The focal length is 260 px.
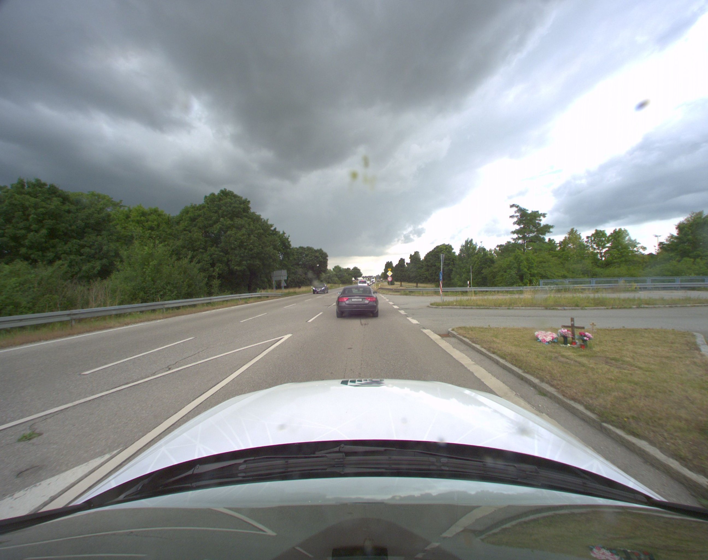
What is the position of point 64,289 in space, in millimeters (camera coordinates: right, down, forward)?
(-11723, 450, 10558)

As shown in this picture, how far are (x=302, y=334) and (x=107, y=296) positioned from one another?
11.6 m

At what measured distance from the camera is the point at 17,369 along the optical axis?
4.94m

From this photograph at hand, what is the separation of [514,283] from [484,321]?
20.4 metres

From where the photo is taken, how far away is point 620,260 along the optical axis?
117 feet

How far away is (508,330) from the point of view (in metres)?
7.42

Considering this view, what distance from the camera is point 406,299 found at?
22.3m

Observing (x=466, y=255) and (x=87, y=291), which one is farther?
(x=466, y=255)

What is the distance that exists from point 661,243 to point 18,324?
55843 mm

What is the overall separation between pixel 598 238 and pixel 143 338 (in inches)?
2039

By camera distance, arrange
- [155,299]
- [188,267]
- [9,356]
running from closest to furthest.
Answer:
[9,356], [155,299], [188,267]

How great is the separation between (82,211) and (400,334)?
2861 cm

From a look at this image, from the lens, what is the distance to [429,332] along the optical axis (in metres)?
7.82

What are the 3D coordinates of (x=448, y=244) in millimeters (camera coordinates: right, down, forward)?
(18941, -6976, 55789)

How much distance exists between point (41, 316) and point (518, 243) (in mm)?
36880

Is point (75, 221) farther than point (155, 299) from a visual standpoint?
Yes

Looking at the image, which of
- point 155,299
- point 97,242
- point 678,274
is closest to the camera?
point 155,299

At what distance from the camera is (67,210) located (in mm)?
20220

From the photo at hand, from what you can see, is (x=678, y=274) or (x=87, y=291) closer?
(x=87, y=291)

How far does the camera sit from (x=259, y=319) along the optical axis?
11466mm

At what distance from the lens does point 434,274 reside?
189ft

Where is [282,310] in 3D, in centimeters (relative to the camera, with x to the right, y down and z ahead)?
(-433, 179, 1499)

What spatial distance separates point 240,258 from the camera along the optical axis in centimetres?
2618
